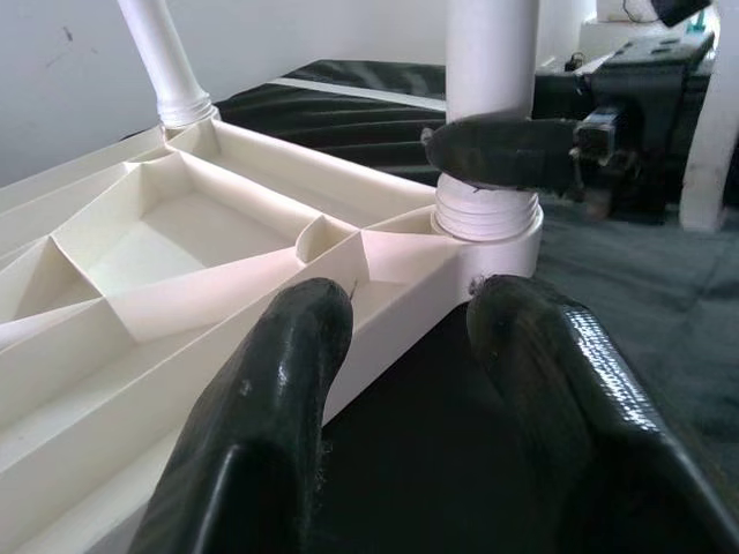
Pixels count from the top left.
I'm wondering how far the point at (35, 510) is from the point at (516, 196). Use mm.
217mm
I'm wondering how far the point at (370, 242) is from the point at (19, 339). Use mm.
174mm
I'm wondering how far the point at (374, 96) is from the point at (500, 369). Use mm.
462mm
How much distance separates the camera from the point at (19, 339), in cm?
22cm
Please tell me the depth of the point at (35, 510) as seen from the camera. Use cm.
16cm
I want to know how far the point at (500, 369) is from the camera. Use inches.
3in
